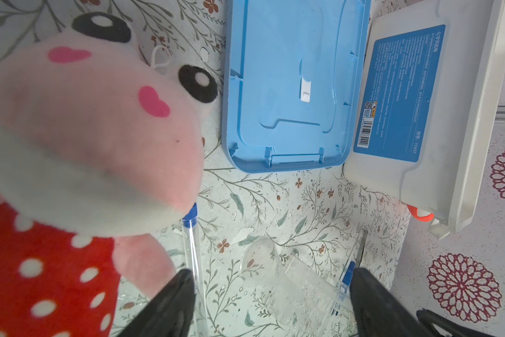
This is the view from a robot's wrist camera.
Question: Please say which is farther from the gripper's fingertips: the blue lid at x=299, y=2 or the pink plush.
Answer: blue lid

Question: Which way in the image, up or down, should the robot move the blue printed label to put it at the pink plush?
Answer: down

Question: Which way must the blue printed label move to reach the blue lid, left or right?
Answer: left

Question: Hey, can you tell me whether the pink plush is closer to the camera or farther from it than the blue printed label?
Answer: closer

